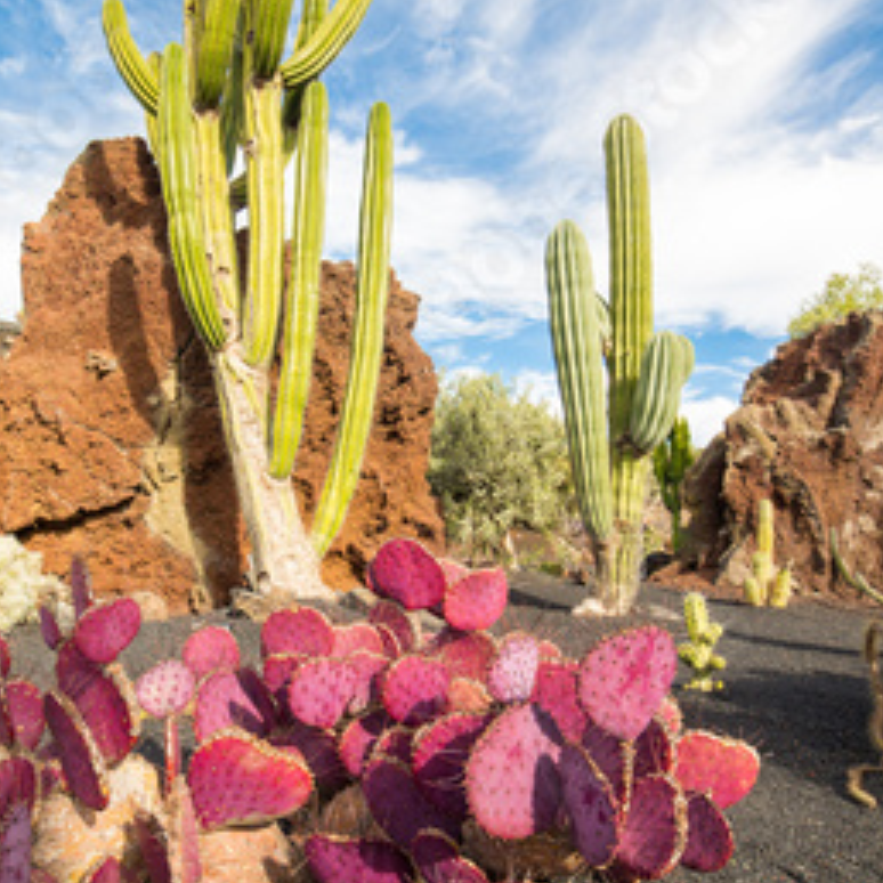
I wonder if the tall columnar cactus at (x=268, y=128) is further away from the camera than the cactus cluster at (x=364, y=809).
yes

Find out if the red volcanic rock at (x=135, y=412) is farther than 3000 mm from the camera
yes

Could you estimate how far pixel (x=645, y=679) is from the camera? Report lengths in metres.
Depth: 1.503 m.

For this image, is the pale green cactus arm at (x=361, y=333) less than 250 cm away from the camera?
no

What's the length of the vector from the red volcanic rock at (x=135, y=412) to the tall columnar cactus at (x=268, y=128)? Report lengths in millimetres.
Best guess: 1581 mm.

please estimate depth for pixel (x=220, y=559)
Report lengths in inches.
Estimated at 187.7 in.

